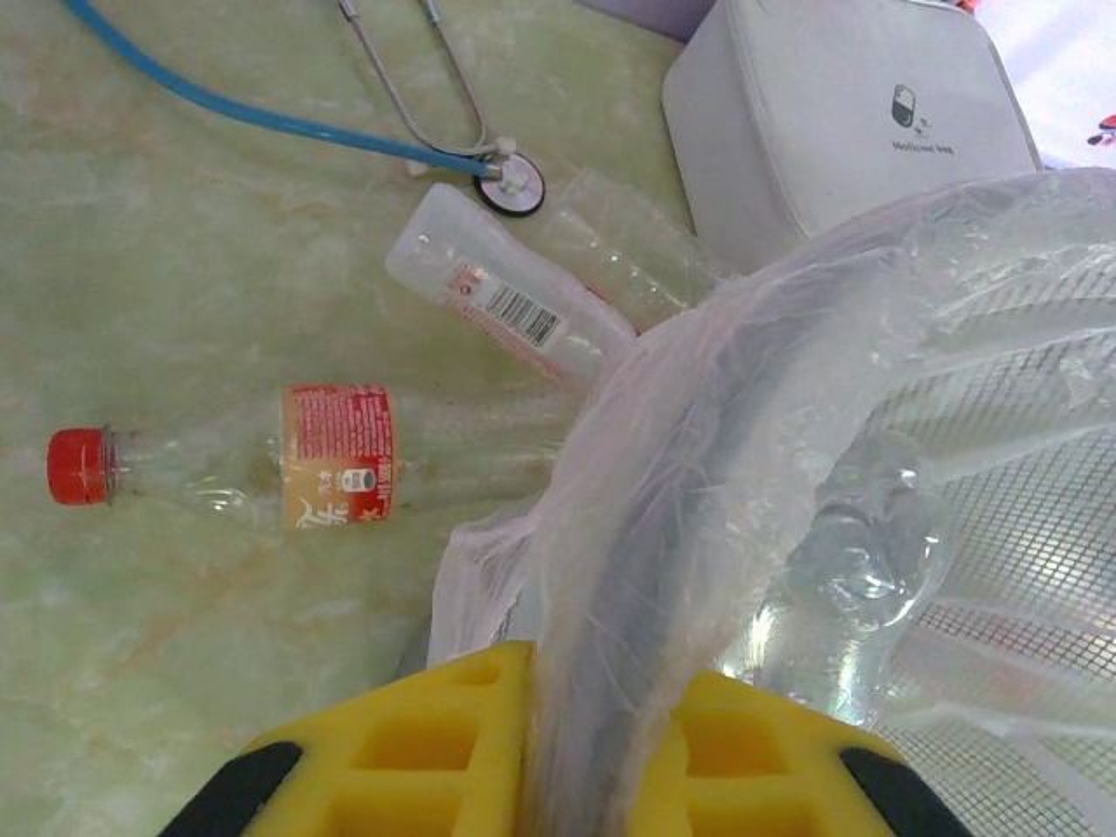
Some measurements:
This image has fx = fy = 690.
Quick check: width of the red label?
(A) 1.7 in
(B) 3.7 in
A
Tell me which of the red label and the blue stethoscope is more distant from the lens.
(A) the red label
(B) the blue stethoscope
B
